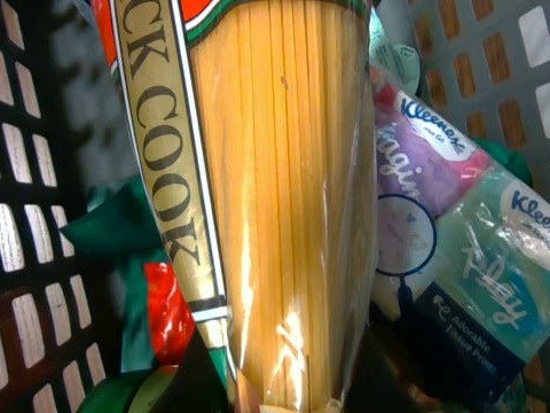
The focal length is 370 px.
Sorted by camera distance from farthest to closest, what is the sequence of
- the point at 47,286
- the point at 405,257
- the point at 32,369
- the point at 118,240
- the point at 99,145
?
the point at 99,145 → the point at 118,240 → the point at 47,286 → the point at 32,369 → the point at 405,257

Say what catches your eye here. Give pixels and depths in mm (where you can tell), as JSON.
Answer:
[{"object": "spaghetti packet", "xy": [287, 172]}, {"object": "Kleenex tissue pack", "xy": [480, 264], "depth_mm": 120}]

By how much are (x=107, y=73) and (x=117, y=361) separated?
0.162 meters

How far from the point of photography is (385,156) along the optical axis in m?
0.129

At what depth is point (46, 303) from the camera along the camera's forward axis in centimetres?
16.0

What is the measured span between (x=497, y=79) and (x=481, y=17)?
3.4 centimetres

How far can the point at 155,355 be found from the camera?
0.201 meters

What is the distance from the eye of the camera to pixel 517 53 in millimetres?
180

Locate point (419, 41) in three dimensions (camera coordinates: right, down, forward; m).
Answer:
(0.095, -0.108, 0.238)

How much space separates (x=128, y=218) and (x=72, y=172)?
0.183ft

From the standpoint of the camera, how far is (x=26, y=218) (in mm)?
162

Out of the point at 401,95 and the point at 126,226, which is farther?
the point at 126,226

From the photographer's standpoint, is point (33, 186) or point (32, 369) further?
point (33, 186)

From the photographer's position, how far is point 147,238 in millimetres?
191

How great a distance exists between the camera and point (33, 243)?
16.3 cm

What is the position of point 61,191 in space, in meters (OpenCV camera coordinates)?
(-0.109, -0.008, 0.194)

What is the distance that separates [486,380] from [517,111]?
0.469 ft

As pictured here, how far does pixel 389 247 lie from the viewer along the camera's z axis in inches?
4.88
